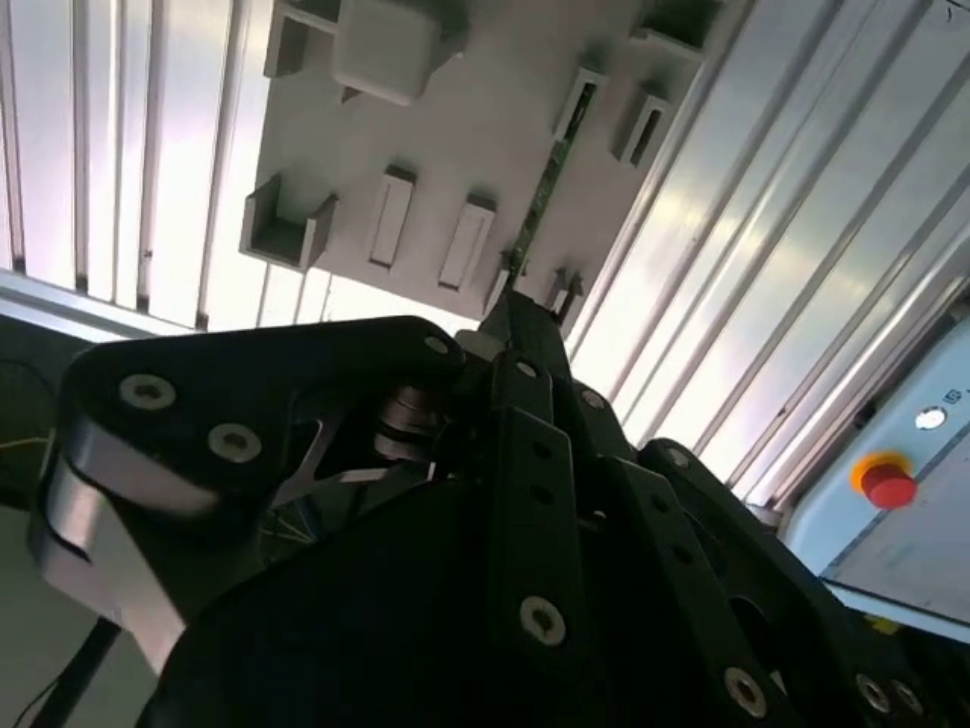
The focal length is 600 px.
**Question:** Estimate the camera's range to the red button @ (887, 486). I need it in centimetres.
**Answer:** 37.9 centimetres

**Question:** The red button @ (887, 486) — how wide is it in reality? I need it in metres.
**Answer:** 0.030 metres

